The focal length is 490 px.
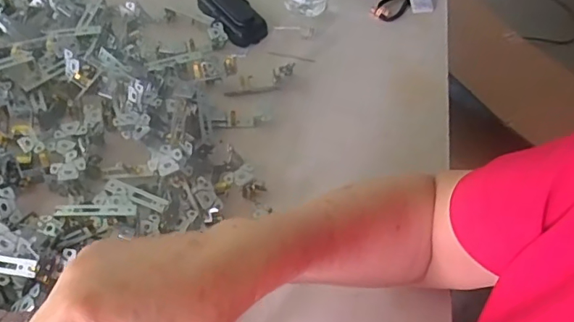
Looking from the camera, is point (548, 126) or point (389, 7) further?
point (548, 126)

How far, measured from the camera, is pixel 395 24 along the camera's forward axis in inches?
26.97

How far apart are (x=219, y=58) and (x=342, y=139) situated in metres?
0.19

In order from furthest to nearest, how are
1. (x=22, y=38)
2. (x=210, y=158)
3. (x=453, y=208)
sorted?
(x=22, y=38), (x=210, y=158), (x=453, y=208)

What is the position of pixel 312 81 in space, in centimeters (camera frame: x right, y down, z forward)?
(3.2, -9.9, 62.4)

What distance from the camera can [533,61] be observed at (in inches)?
46.49

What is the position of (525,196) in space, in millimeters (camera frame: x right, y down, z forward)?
(149, 22, 304)

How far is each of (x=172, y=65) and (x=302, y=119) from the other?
0.17 metres

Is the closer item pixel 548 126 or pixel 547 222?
pixel 547 222

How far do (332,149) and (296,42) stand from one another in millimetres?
174

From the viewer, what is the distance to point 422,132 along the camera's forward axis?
1.904ft

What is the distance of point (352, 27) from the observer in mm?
681

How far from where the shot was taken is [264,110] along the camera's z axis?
57.6 centimetres

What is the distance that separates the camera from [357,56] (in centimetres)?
65.3

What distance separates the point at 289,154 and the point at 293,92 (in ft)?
0.32

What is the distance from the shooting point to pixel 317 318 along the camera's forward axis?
1.427ft

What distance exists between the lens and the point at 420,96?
619mm

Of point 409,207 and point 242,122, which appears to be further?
point 242,122

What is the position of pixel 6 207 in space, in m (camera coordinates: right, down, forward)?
(-0.260, 0.044, 0.457)

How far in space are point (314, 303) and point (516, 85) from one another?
880mm

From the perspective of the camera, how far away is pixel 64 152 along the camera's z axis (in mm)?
510

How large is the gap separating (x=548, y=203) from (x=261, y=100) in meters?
0.37

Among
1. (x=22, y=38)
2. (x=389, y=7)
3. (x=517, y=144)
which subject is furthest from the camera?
(x=517, y=144)
